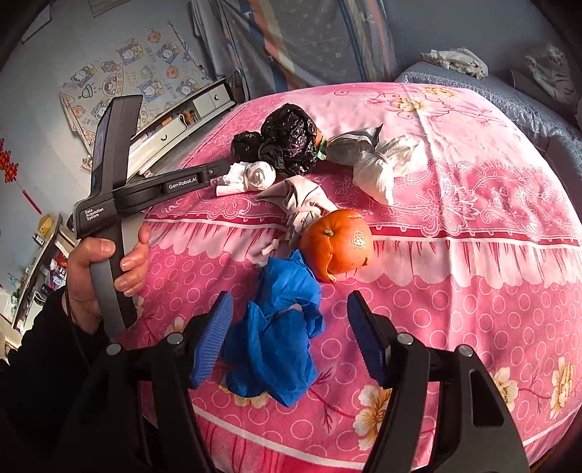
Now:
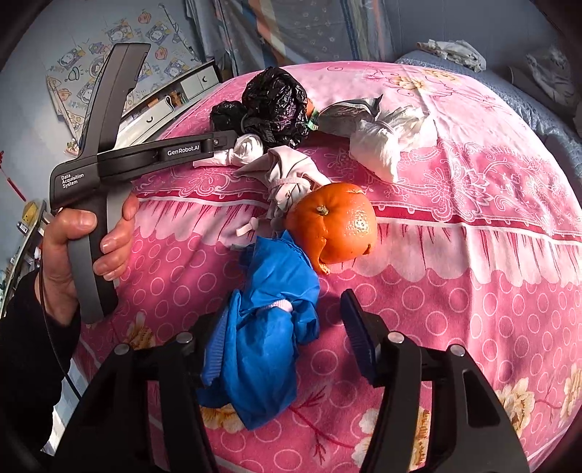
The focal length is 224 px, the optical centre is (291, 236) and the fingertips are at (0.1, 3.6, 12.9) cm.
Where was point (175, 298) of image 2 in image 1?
[210, 304]
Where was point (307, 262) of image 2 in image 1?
[311, 275]
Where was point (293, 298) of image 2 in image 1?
[303, 302]
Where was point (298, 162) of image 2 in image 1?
[311, 191]
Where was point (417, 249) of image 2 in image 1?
[407, 260]
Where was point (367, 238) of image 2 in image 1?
[364, 252]
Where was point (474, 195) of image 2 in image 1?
[461, 211]
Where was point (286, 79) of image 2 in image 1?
[299, 114]
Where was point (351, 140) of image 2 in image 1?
[354, 170]
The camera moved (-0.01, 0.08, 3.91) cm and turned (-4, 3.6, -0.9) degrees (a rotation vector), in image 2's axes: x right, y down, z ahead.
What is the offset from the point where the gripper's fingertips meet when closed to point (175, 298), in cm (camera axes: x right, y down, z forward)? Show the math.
Same point in image 1: (210, 304)
Lens distortion: too large to triangulate
Depth by eye ≈ 14.0 cm
Right of the camera ≈ -8.2 cm
Down from the camera ≈ 4.4 cm
From the fingertips = (right, down, depth) − fingertips = (-8.2, 4.4, 14.0) − (0.1, 3.6, 12.9) = (-8.3, 0.8, 1.1) cm
Between the fingers? no
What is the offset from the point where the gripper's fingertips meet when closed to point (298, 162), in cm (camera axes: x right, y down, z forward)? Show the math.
Same point in image 1: (311, 191)
Lens distortion: too large to triangulate
Depth by eye ≈ 16.3 cm
Right of the camera ≈ 0.6 cm
Down from the camera ≈ -5.6 cm
From the fingertips = (right, down, depth) − fingertips = (0.6, -5.6, 16.3) − (0.1, 3.6, 12.9) = (0.5, -9.2, 3.4) cm
Between the fingers? no
